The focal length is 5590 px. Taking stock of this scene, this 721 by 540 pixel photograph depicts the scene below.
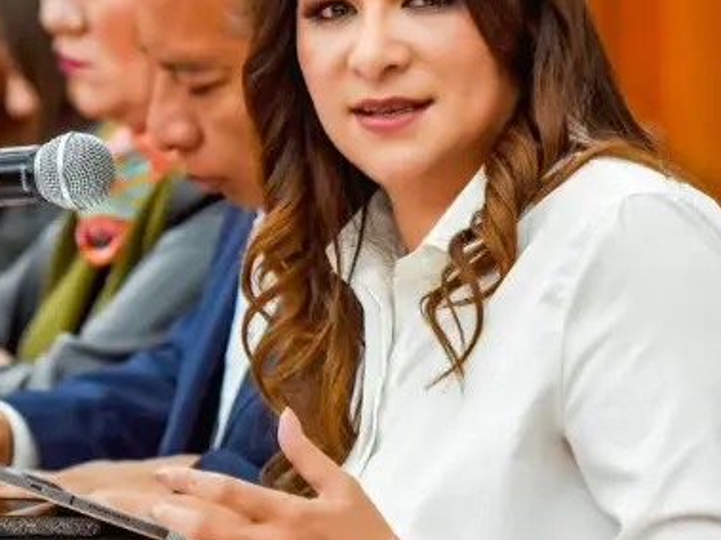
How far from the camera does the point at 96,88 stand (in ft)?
23.1

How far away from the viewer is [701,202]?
4642mm

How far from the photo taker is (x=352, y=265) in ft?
16.8

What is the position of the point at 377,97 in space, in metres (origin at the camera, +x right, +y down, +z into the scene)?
(0.01, -0.15, 4.82)

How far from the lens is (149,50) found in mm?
5993

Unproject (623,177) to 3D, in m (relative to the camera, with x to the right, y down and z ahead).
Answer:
(0.22, -0.08, 4.67)

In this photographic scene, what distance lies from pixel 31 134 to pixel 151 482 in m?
3.53

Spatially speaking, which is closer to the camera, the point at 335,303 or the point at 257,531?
the point at 257,531

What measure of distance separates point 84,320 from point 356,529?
11.0ft

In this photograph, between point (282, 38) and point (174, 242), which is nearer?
point (282, 38)

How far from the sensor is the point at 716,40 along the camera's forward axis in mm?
9563

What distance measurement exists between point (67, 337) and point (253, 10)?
6.07 ft

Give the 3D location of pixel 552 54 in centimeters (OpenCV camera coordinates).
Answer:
(17, -19, 481)

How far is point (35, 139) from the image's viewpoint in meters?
8.93

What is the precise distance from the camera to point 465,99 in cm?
480

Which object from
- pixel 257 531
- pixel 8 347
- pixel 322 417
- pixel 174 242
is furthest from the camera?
pixel 8 347

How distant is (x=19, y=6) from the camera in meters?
8.47

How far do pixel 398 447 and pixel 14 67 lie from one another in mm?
3802

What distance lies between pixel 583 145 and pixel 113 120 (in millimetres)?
2856

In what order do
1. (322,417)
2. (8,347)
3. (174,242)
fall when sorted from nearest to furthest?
(322,417) → (174,242) → (8,347)

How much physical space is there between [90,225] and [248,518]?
10.6ft

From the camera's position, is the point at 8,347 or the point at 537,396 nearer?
the point at 537,396

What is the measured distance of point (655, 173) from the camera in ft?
15.4
